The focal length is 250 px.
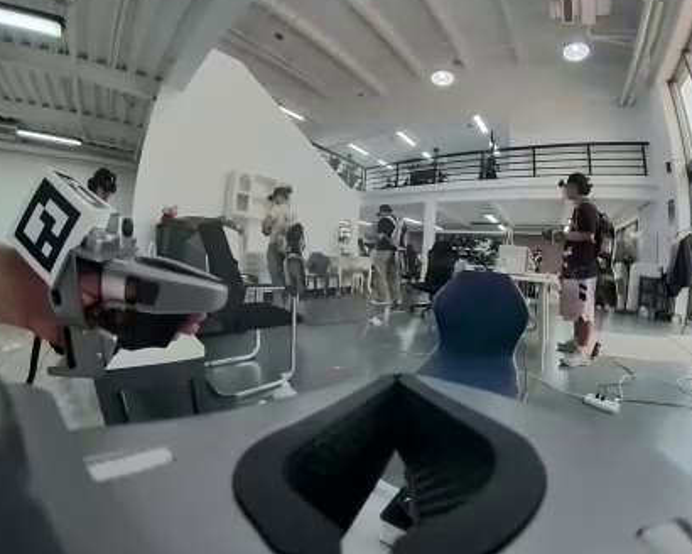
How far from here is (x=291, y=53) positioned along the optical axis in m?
5.52

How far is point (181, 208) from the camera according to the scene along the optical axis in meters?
3.07

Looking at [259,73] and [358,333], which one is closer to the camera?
[358,333]

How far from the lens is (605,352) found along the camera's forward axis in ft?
5.59

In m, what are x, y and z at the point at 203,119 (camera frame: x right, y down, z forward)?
(-2.069, -2.106, 3.036)

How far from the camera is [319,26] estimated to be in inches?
179.22

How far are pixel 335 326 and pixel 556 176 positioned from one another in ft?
17.57

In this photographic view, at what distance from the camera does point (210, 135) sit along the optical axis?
3.19 meters

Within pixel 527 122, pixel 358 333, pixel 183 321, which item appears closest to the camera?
pixel 183 321

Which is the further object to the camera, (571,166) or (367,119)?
(367,119)

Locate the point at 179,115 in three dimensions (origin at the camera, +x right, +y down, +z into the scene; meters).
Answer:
(-2.248, -1.992, 2.743)

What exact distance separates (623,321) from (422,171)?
6.05 meters

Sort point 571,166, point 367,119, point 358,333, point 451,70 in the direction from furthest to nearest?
point 367,119 > point 451,70 > point 571,166 > point 358,333

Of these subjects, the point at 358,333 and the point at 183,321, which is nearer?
the point at 183,321

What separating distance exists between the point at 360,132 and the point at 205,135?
20.241 ft

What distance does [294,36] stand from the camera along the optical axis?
488.3cm

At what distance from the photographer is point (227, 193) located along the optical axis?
3571mm

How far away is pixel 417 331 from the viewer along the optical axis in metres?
2.83

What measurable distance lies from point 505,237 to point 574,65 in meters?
4.67

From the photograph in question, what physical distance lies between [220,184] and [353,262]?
2811 millimetres

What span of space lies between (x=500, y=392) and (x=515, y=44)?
272.80 inches

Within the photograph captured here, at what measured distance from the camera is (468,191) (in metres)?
5.45

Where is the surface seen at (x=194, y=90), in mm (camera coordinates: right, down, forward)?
(-2172, -2429, 2795)
